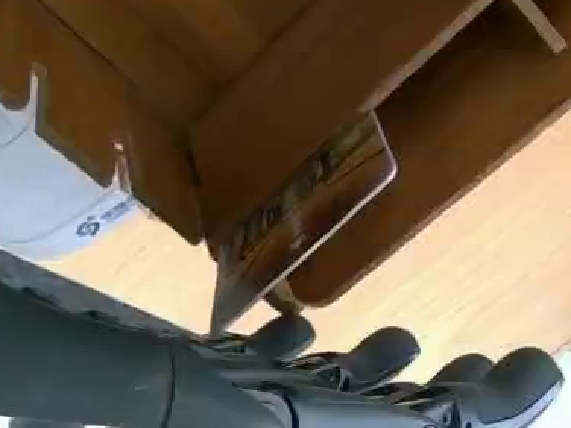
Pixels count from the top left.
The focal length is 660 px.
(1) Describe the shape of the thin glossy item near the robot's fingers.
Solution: Flat rectangle with rounded corners
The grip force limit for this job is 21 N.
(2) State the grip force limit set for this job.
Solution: 21 N
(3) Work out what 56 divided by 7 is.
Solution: 56 divided by 7 is 8.
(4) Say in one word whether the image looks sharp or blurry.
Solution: Blurry
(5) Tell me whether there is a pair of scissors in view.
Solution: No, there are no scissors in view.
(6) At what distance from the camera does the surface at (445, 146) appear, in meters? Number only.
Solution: 0.172
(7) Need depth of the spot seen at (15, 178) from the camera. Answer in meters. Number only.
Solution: 0.260
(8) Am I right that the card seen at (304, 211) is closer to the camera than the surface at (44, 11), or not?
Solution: Yes.
